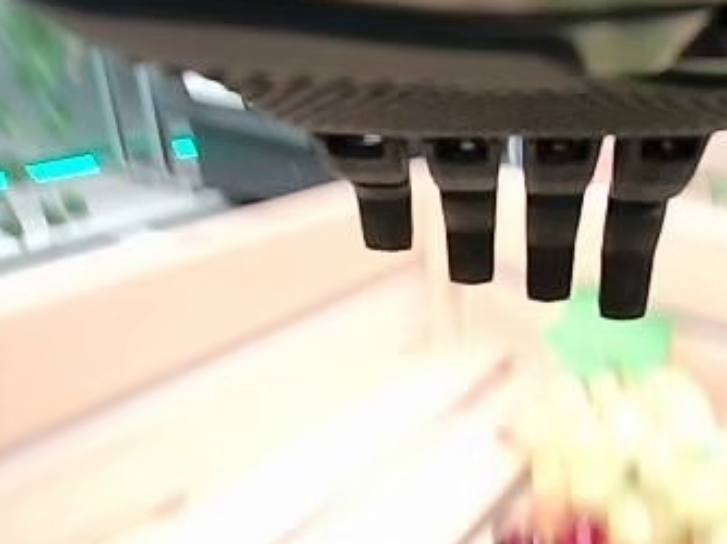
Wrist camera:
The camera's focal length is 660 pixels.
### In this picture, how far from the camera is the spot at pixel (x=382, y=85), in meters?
Approximately 0.072 m

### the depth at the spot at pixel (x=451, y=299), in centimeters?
Approximately 42.6 cm

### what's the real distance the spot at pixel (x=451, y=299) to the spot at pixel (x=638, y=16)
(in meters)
Approximately 0.374 m

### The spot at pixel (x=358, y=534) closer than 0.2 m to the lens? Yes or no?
No

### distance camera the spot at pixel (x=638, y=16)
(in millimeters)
Approximately 56 mm

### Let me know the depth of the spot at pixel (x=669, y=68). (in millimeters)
Approximately 61 mm

